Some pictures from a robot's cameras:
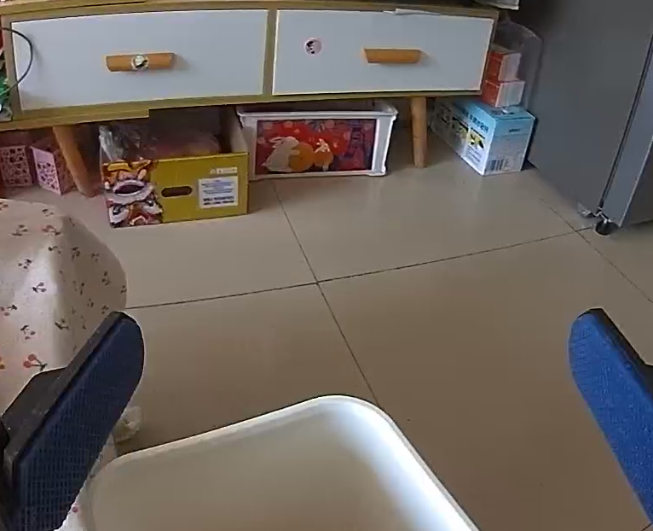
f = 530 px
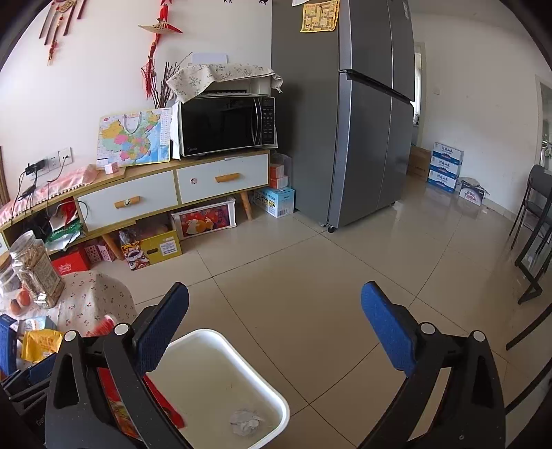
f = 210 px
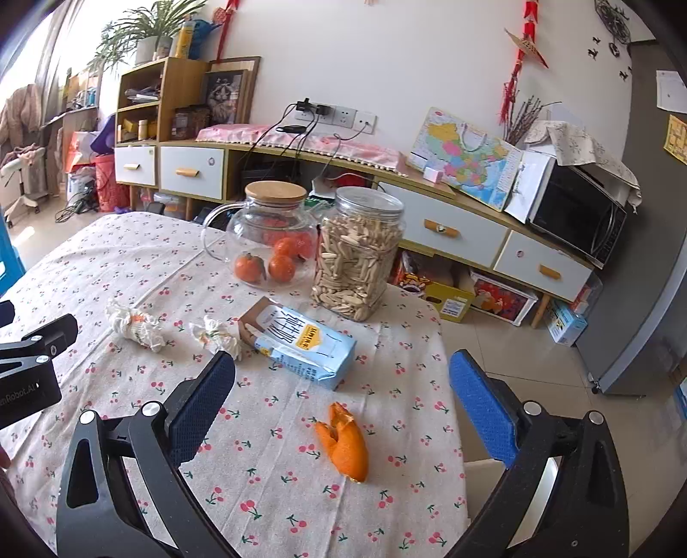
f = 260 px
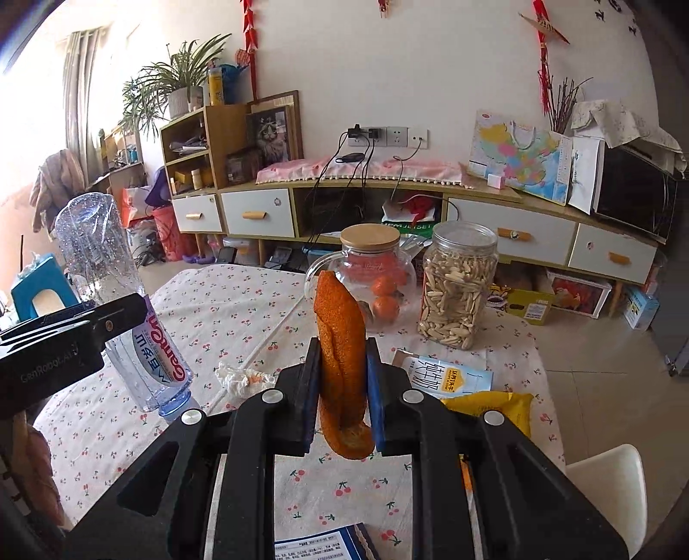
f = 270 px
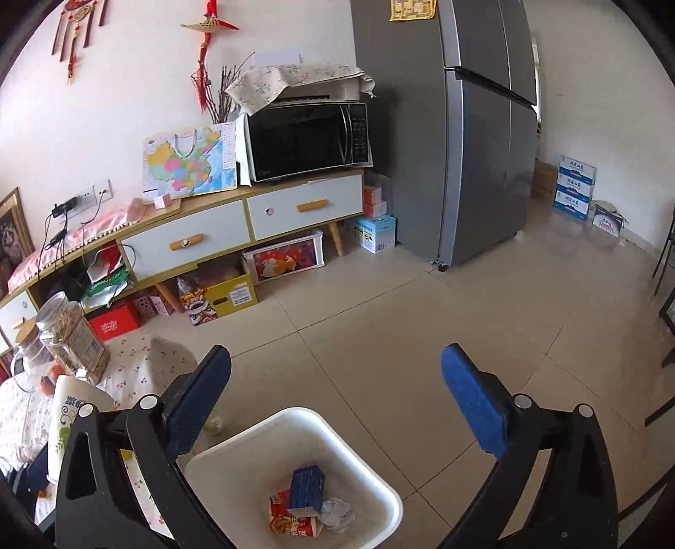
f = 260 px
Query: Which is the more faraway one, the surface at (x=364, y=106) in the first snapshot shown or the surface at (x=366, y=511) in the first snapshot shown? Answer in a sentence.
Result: Comparing how far the surface at (x=364, y=106) in the first snapshot shown and the surface at (x=366, y=511) in the first snapshot shown are from the camera, the farther is the surface at (x=364, y=106) in the first snapshot shown.
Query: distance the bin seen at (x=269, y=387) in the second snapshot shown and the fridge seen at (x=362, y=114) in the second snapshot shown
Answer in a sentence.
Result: The distance of the bin seen at (x=269, y=387) in the second snapshot shown from the fridge seen at (x=362, y=114) in the second snapshot shown is about 102.0 cm.
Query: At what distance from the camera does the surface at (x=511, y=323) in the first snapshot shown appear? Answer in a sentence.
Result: From the lens, the surface at (x=511, y=323) in the first snapshot shown is about 82.4 cm away.
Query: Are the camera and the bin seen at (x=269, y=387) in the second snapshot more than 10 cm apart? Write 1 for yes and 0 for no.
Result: 1
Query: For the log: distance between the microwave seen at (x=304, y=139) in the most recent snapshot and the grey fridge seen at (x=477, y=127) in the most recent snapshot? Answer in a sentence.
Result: The estimated distance from the grey fridge seen at (x=477, y=127) in the most recent snapshot to the microwave seen at (x=304, y=139) in the most recent snapshot is 61.7 cm.
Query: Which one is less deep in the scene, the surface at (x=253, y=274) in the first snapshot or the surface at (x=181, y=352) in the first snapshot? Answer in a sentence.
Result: Looking at the surface at (x=253, y=274) in the first snapshot and the surface at (x=181, y=352) in the first snapshot, what sits nearer the lens is the surface at (x=181, y=352) in the first snapshot.
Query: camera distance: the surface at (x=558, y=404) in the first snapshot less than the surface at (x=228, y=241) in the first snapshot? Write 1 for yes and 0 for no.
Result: 1
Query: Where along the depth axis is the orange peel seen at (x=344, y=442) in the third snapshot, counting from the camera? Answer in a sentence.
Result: The distance between the lens and the orange peel seen at (x=344, y=442) in the third snapshot is 18.4 cm.
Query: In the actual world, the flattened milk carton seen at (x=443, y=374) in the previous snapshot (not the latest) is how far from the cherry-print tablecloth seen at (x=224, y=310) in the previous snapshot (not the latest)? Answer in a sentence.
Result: Measured point to point, the flattened milk carton seen at (x=443, y=374) in the previous snapshot (not the latest) and the cherry-print tablecloth seen at (x=224, y=310) in the previous snapshot (not the latest) are 35.2 cm apart.
